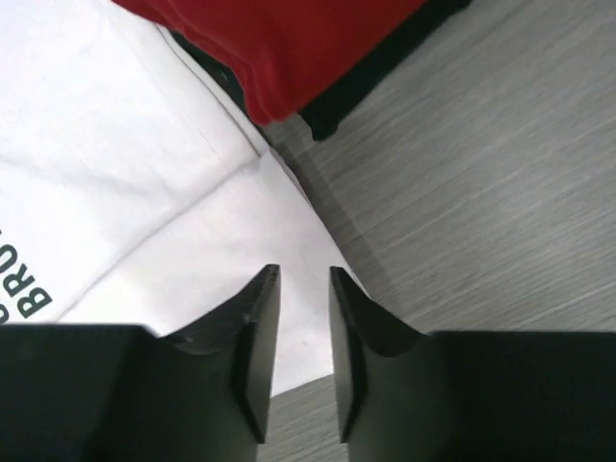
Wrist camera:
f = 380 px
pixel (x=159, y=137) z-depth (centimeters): 20.7
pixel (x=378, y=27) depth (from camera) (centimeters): 11.0
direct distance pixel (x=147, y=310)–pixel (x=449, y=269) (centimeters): 18.0
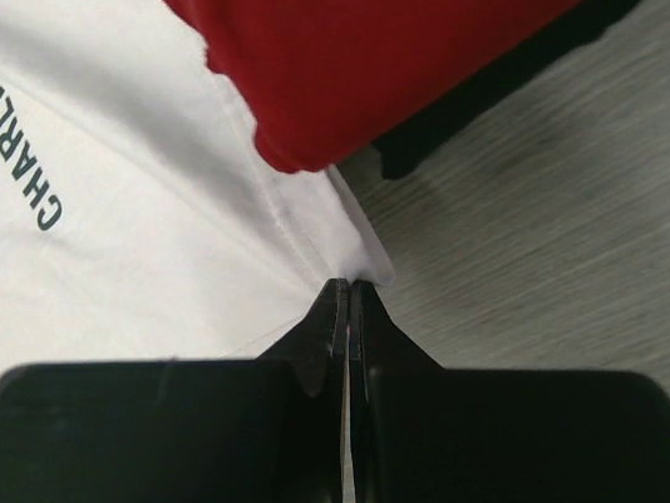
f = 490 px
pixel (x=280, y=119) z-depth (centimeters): 12.2
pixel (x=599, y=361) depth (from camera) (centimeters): 17.8
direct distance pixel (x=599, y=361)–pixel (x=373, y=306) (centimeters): 11.1
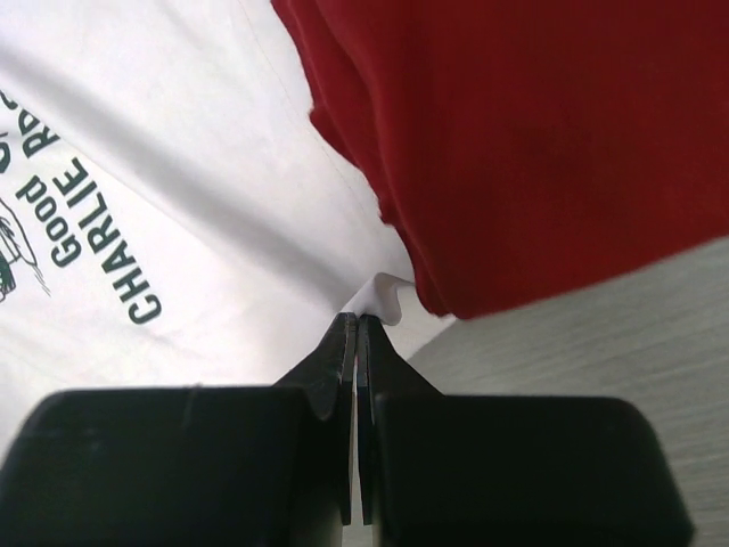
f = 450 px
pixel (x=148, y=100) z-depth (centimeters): 23.2
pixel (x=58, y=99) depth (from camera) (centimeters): 25.1
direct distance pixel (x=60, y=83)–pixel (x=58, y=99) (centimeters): 0.9
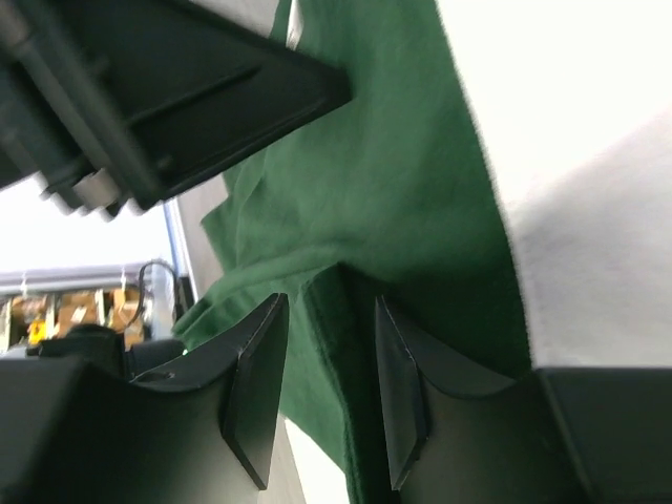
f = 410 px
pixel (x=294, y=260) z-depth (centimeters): 18.0
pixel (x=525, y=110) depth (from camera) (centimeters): 9.9
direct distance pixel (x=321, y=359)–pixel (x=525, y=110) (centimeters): 9.8
